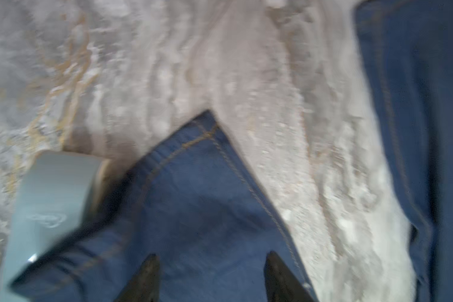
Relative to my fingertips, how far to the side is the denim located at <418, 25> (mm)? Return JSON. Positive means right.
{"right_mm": 183}
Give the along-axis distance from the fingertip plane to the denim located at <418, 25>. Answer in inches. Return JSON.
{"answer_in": 5.6}
